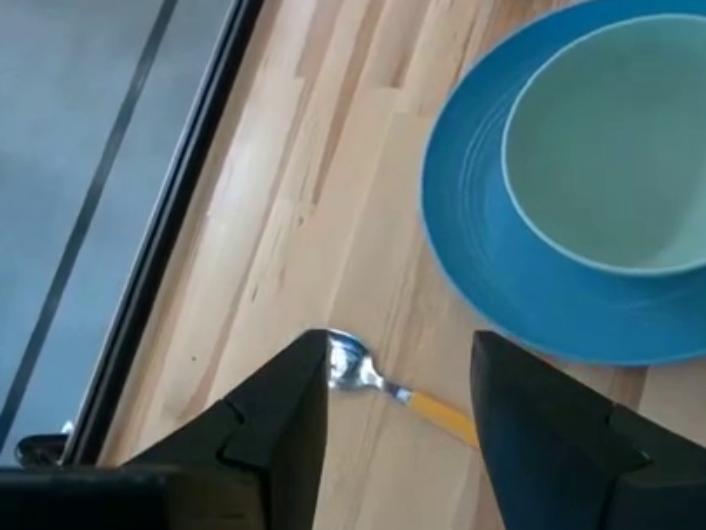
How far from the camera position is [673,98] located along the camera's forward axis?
1.103 feet

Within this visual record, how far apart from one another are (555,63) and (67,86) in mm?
2457

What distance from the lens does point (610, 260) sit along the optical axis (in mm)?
309

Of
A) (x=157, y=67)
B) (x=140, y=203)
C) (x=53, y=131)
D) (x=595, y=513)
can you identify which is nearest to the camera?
(x=595, y=513)

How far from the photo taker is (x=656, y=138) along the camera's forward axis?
0.346m

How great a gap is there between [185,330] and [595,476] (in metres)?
0.477

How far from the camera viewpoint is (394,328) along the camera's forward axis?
16.46 inches

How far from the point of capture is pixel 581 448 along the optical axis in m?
0.065

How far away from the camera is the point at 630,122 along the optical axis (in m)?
0.347

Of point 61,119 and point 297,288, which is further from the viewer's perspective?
point 61,119

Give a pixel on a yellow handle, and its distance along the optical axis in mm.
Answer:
[443, 417], 379 mm

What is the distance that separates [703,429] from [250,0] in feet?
1.751

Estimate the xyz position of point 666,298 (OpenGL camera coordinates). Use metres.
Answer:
(0.186, -0.020, -0.331)

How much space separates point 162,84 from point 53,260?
759mm

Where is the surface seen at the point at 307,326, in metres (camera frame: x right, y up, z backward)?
(-0.036, -0.049, -0.450)

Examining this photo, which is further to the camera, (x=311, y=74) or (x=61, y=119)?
(x=61, y=119)

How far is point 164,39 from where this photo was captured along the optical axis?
211.5 centimetres

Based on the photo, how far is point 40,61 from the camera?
246.1cm
